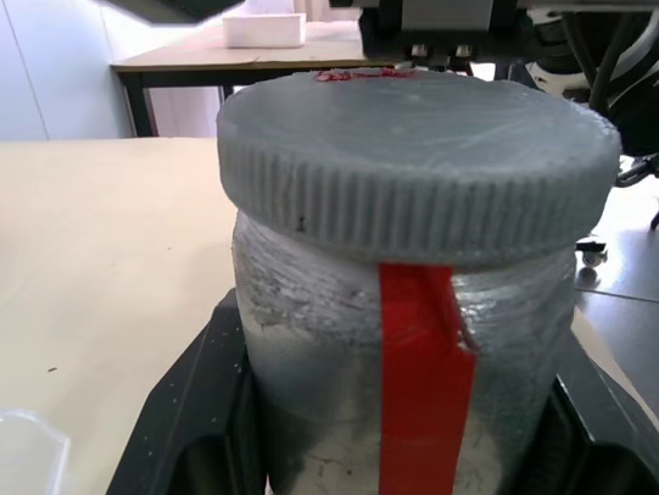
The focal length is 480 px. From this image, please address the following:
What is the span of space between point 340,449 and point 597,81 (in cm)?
26.0

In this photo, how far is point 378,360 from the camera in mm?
55

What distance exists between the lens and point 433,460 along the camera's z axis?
0.192ft

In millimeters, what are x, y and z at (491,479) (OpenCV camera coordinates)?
(22, 31, 63)

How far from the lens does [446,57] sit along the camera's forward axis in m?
0.104

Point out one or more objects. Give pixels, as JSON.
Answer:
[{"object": "jar", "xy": [407, 395]}]

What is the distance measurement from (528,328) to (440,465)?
0.020 meters

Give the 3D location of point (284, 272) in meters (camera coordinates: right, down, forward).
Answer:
(-0.005, 0.003, 0.057)

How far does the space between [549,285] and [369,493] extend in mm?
35

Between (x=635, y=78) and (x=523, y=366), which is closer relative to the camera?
(x=523, y=366)

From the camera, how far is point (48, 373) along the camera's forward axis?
277 millimetres

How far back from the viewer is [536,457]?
0.064 m

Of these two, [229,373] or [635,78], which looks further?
[635,78]

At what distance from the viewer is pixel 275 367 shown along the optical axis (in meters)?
0.061

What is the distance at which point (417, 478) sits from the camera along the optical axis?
0.060m

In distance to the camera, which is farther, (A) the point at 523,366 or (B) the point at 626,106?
(B) the point at 626,106

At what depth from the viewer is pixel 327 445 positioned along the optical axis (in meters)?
0.061

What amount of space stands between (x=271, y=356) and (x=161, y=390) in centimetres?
1.6
